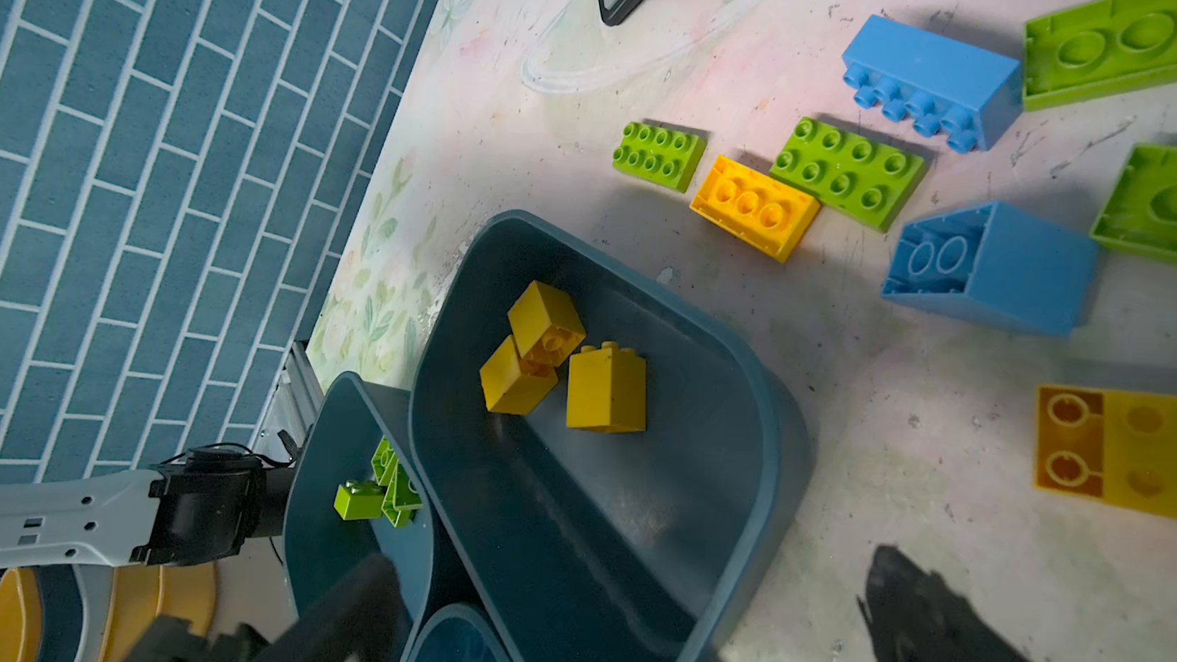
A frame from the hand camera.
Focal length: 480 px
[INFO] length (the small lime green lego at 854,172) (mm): 62
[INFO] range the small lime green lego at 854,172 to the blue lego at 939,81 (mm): 45
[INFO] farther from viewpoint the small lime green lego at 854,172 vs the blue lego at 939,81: small lime green lego
